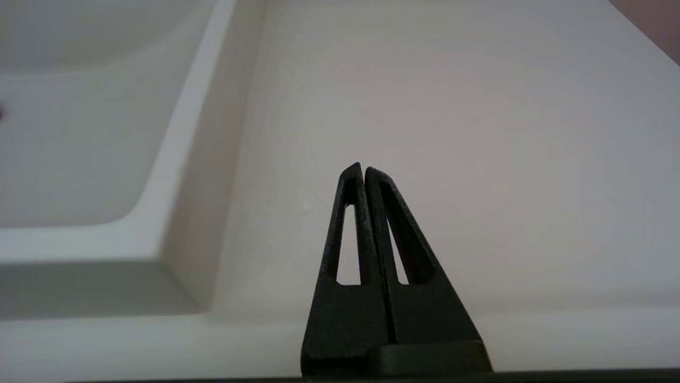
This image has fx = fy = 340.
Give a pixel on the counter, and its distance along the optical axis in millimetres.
(477, 133), 273 mm
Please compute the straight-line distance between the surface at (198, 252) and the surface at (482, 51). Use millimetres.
319
